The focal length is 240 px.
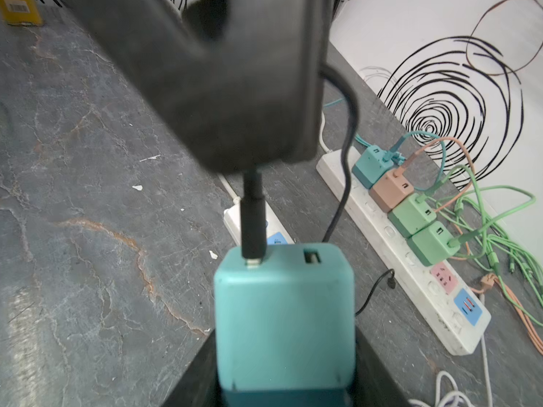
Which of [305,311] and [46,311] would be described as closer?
[305,311]

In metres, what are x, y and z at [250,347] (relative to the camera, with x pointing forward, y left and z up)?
(0.070, 0.006, -0.038)

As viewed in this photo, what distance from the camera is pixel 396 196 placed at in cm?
32.5

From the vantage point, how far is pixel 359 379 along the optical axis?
0.07 metres

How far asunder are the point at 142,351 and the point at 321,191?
0.931 feet

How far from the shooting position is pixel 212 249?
282 mm

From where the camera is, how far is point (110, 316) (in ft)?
0.74

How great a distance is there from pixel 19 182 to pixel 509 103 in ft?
2.47

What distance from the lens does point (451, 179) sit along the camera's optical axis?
1.776 feet

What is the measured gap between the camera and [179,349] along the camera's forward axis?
227 millimetres

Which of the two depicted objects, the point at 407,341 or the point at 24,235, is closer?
the point at 24,235

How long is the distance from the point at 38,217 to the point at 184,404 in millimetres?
280

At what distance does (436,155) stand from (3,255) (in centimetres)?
72.6

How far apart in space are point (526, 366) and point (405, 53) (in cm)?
61.2

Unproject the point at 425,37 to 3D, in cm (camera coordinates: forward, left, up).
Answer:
(53.4, -35.5, 35.7)

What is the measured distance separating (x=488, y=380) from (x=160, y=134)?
514 millimetres

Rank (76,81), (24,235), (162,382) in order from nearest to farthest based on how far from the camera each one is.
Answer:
(162,382) → (24,235) → (76,81)

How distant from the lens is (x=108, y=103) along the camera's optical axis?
0.34 m

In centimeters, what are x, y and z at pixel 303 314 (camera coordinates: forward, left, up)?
(6.8, -0.9, -2.9)

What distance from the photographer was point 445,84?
52.0cm

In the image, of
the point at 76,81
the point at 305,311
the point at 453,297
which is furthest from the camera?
the point at 76,81

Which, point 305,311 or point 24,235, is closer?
point 305,311

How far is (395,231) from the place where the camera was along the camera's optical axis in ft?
1.11
